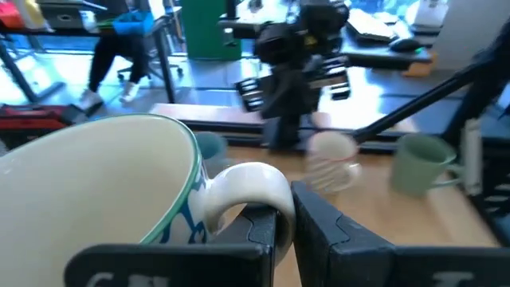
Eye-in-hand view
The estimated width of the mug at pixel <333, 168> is 3.4 inches.
